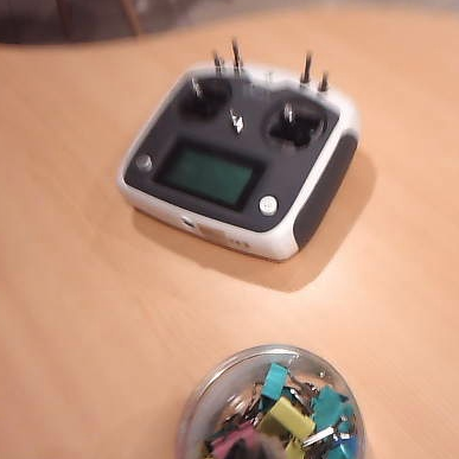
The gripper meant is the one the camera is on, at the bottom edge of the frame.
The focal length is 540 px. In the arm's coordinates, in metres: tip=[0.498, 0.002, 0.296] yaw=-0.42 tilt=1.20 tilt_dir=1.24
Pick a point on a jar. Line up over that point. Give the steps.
Jar: pixel (273, 434)
Going straight down, the gripper lands: below the picture
Error right in the picture ≈ -0.052 m
Error up in the picture ≈ 0.067 m
Picture right, in the arm's axes = (cos(yaw), sin(yaw)) = (cos(-0.42), sin(-0.42)) = (0.913, -0.408)
Picture up, in the arm's axes = (-sin(yaw), cos(yaw)) = (0.408, 0.913)
Move = error right × picture right + error up × picture up = -0.052 × (0.913, -0.408) + 0.067 × (0.408, 0.913) = (-0.020, 0.082) m
New position = tip + move = (0.498, 0.002) + (-0.020, 0.082) = (0.478, 0.084) m
Length of the move = √((-0.020)² + 0.082²) = 0.084 m
Lined up before moving (within 0.02 m)? 0.084 ≥ 0.02, so no
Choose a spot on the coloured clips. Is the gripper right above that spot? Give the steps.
Coloured clips: pixel (303, 414)
Going straight down, the gripper lands: below the picture
Error right in the picture ≈ -0.034 m
Error up in the picture ≈ 0.077 m
Picture right, in the arm's axes = (cos(yaw), sin(yaw)) = (cos(-0.42), sin(-0.42)) = (0.913, -0.408)
Picture up, in the arm's axes = (-sin(yaw), cos(yaw)) = (0.408, 0.913)
Move = error right × picture right + error up × picture up = -0.034 × (0.913, -0.408) + 0.077 × (0.408, 0.913) = (0.000, 0.084) m
New position = tip + move = (0.498, 0.002) + (0.000, 0.084) = (0.498, 0.086) m
Length of the move = √(0.000² + 0.084²) = 0.084 m
Lined up (within 0.02 m)? 0.084 ≥ 0.02, so no
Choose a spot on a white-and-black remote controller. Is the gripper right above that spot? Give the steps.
White-and-black remote controller: pixel (244, 160)
Going straight down, the gripper lands: below the picture
Error right in the picture ≈ -0.077 m
Error up in the picture ≈ 0.263 m
Picture right, in the arm's axes = (cos(yaw), sin(yaw)) = (cos(-0.42), sin(-0.42)) = (0.913, -0.408)
Picture up, in the arm's axes = (-sin(yaw), cos(yaw)) = (0.408, 0.913)
Move = error right × picture right + error up × picture up = -0.077 × (0.913, -0.408) + 0.263 × (0.408, 0.913) = (0.037, 0.272) m
New position = tip + move = (0.498, 0.002) + (0.037, 0.272) = (0.535, 0.274) m
Length of the move = √(0.037² + 0.272²) = 0.275 m
Lined up (within 0.02 m)? 0.275 ≥ 0.02, so no
